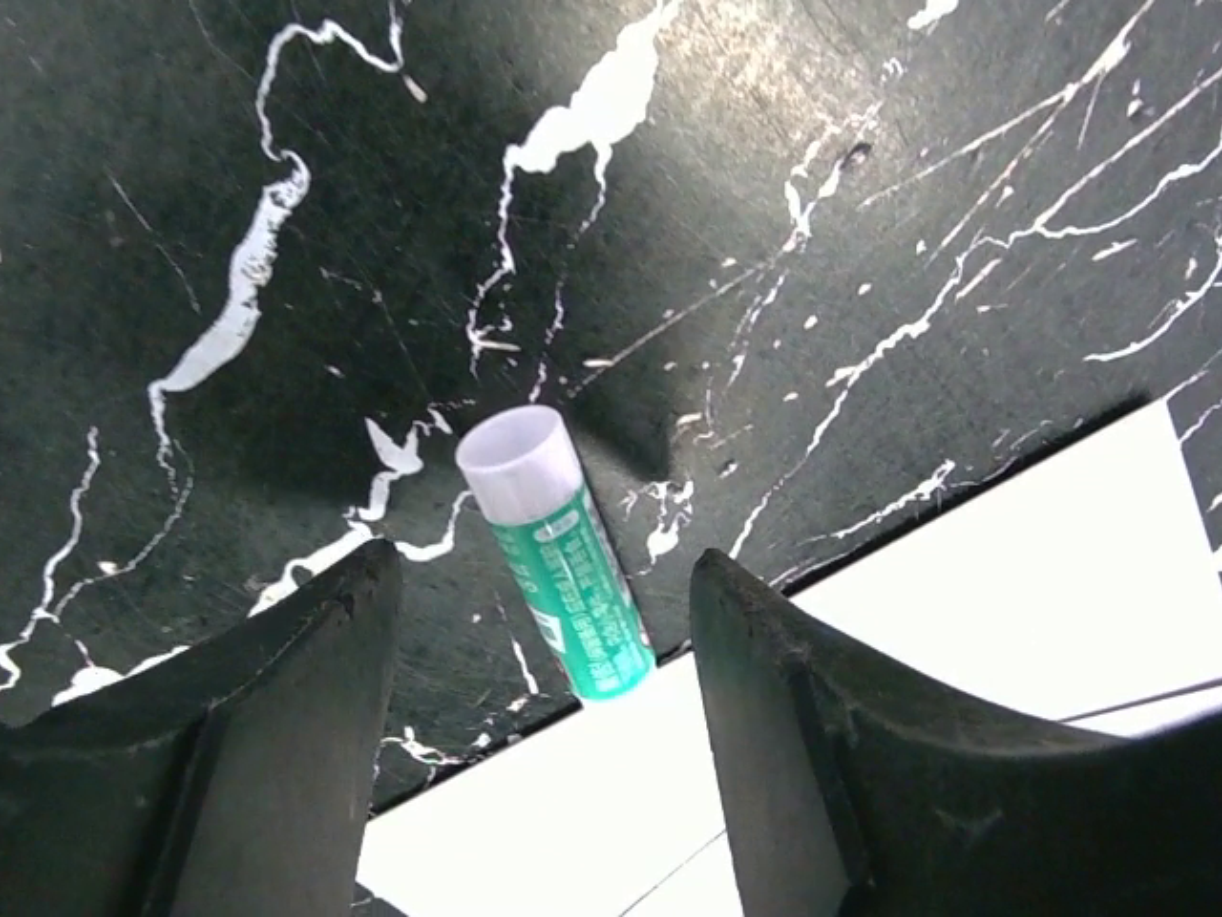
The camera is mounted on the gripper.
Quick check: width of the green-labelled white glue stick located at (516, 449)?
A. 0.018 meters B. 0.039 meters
A
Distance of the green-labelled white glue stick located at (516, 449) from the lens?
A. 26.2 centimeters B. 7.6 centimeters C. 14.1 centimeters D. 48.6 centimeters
C
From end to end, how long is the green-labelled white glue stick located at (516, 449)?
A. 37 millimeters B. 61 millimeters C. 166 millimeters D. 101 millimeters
B
